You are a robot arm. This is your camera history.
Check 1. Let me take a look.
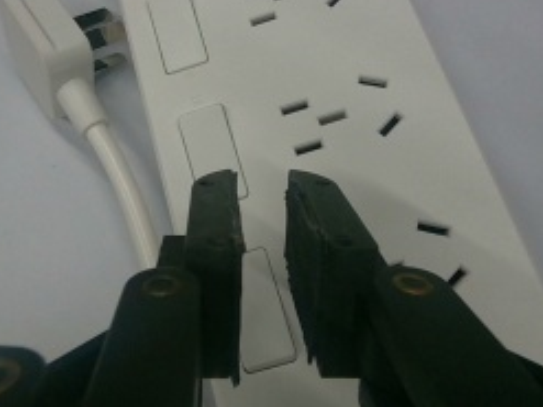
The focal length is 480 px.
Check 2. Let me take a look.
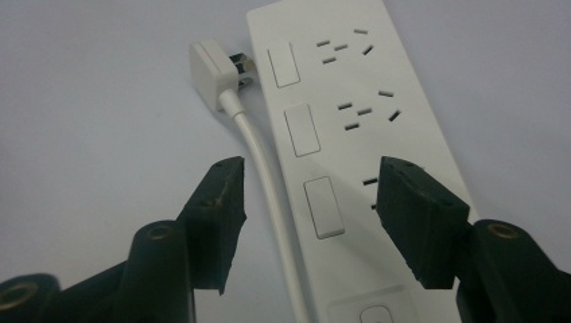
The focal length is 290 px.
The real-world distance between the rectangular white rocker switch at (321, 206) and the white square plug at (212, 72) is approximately 9.8 cm.
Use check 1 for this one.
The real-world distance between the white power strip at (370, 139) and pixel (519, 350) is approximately 6.1 cm.
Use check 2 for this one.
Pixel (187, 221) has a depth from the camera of 7.0 cm.
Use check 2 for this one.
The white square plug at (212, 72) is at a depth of 16.8 cm.
